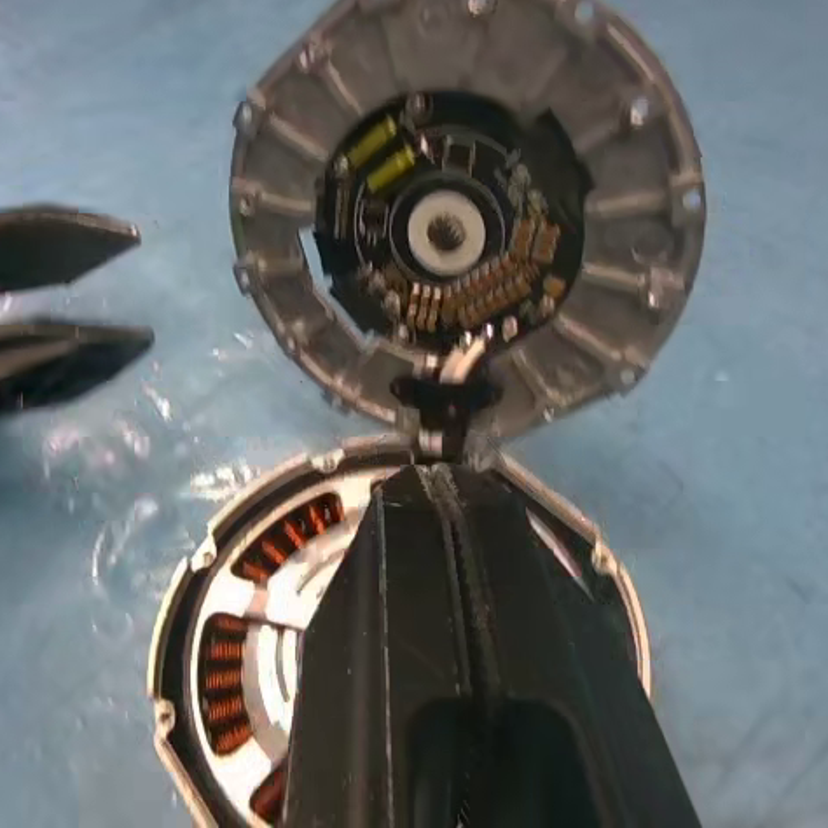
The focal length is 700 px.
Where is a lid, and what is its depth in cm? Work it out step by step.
Position in the image: (465, 172)
Endpoints: (233, 213), (704, 213)
Apparent span = 704 - 233 = 471 px
True span ≈ 8.5 cm
Distance from the camera = focal length × true span / apparent span = 700 × 8.5 / 471 = 12.6 cm
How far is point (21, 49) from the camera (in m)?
0.469
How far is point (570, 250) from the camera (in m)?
0.126
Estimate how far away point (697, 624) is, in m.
0.163
